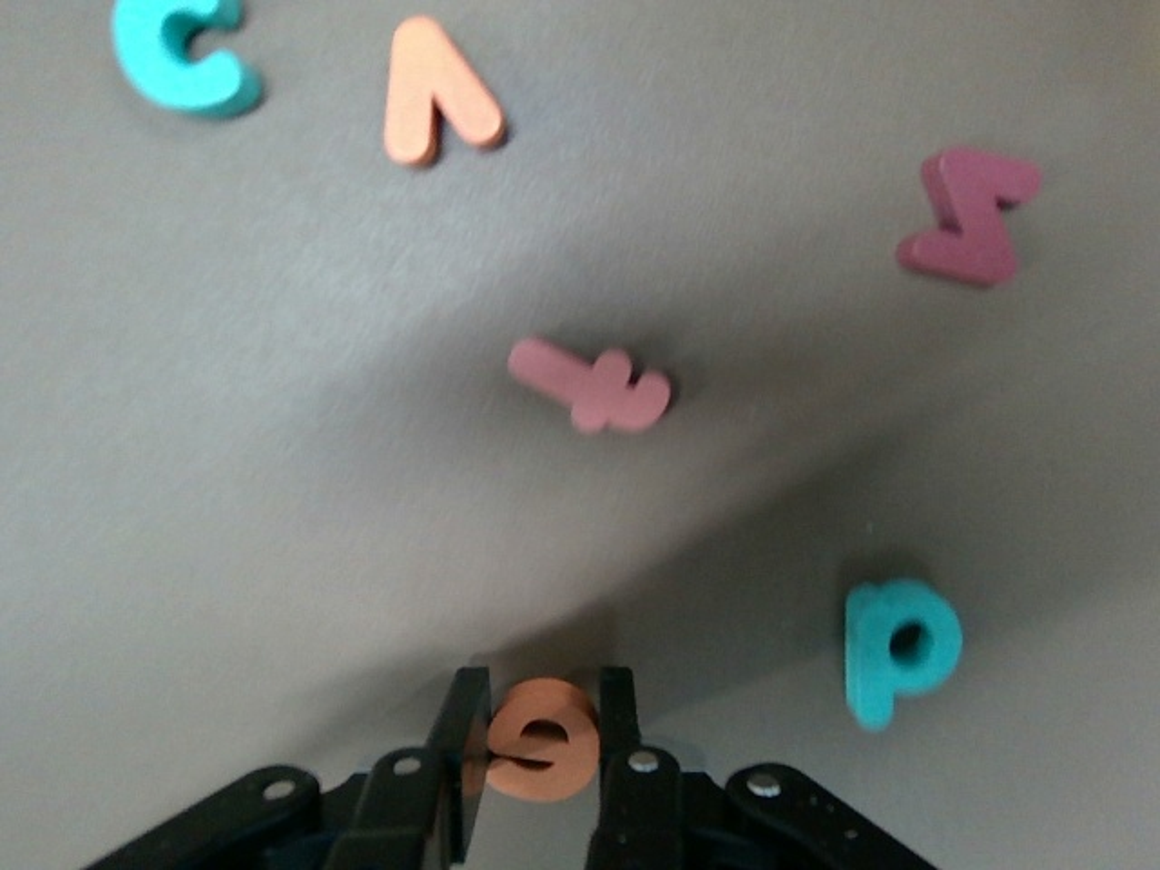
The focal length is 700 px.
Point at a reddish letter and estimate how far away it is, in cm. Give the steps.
Location: (591, 385)
Edge pixels: (582, 432), (591, 364)
Size in pixels = sqrt((591 - 582)^2 + (432 - 364)^2) = 69 px
Real size: about 1.4 cm
Depth = focal length * real size / size in pixels = 700 * 1.4 / 69 = 14.2 cm
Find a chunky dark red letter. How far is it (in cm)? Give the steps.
Location: (970, 214)
Edge pixels: (951, 280), (987, 152)
Size in pixels = sqrt((987 - 951)^2 + (280 - 152)^2) = 133 px
Real size: about 2.6 cm
Depth = focal length * real size / size in pixels = 700 * 2.6 / 133 = 13.7 cm
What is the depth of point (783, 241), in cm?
14.7
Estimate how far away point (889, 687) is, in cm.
15.9
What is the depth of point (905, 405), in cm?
15.5
